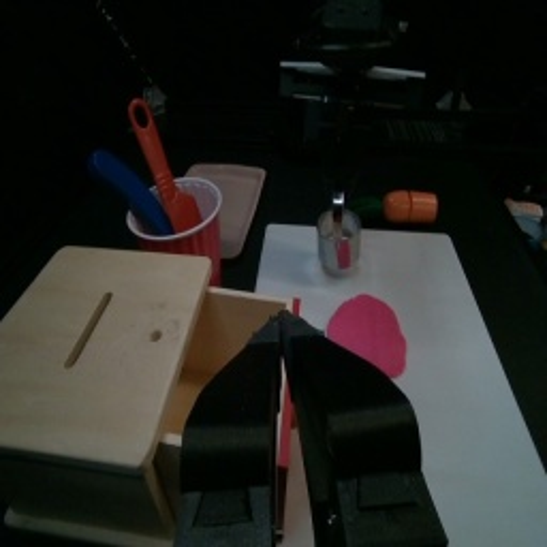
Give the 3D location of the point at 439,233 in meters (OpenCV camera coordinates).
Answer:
(0.256, -0.047, 0.514)

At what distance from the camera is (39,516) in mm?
258

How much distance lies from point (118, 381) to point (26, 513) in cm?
13.8

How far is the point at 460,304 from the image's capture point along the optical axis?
1.371 ft

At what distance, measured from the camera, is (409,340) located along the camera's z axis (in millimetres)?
387

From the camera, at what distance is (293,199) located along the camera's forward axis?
22.98 inches

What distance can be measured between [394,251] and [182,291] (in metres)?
0.334

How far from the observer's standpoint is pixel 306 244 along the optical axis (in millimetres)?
503

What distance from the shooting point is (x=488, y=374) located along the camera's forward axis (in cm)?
35.1

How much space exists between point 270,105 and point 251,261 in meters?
0.457

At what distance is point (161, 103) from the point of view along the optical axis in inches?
34.27

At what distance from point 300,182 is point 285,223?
4.09 inches

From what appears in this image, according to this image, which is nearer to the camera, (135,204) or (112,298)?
(112,298)

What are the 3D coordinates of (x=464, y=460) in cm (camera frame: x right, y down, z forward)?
(17.2, 12.6, 29.8)

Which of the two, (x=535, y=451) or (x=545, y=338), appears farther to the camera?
(x=545, y=338)

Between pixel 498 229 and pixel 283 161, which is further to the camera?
pixel 283 161

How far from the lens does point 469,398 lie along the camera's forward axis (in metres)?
0.335

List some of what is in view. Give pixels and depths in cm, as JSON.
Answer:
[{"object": "wooden box", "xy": [95, 353], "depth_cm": 23.0}]
